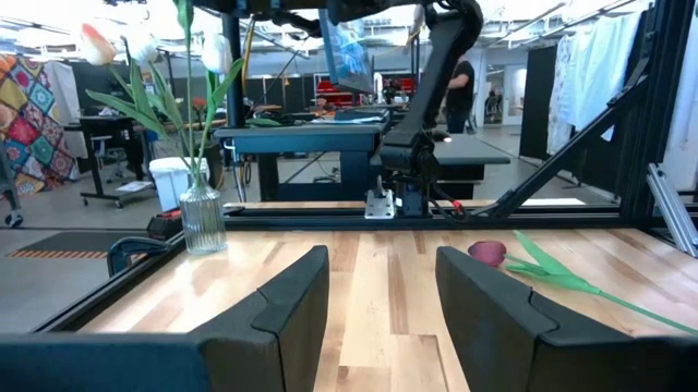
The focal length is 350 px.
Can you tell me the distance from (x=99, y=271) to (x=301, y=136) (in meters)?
2.171

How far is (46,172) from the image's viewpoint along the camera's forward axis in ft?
14.917

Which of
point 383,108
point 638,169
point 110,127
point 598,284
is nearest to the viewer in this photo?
point 598,284

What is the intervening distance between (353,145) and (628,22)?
12.184 feet

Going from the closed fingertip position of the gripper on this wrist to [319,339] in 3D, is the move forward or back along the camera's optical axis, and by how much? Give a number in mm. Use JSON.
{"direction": "back", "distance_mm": 21}

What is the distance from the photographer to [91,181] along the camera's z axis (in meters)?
4.857

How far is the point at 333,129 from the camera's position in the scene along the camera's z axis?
925mm

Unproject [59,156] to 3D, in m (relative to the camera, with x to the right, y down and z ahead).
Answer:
(-3.971, -0.583, 4.733)

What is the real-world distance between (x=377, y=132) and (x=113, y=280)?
0.666 metres

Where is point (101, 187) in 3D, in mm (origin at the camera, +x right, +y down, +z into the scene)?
(-2788, -127, 3895)

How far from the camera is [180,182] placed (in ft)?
9.368

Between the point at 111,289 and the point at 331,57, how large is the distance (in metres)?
0.711

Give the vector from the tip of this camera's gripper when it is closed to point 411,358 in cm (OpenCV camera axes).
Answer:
(4.1, 11.9, 19.3)

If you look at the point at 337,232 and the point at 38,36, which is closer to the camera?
the point at 337,232

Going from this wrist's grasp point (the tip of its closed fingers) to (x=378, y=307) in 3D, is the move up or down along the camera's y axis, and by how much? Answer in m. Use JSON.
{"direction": "down", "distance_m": 0.098}

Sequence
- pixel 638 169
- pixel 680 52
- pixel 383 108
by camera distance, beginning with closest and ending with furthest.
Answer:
pixel 680 52 < pixel 638 169 < pixel 383 108

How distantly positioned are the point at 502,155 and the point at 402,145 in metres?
0.476

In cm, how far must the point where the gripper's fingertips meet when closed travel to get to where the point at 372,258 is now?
39.5

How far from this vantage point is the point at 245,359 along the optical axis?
0.044 meters

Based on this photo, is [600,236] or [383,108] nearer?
[600,236]

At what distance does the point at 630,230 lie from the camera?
56.4 centimetres

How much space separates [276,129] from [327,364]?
2.449 feet

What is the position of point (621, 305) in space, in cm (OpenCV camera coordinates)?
(28.3, 11.2, 36.7)

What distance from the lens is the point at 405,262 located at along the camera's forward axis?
481mm

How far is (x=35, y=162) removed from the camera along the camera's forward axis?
14.585 ft

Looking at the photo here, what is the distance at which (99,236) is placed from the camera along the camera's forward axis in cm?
289.4

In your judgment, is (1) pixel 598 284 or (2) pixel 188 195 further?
(2) pixel 188 195
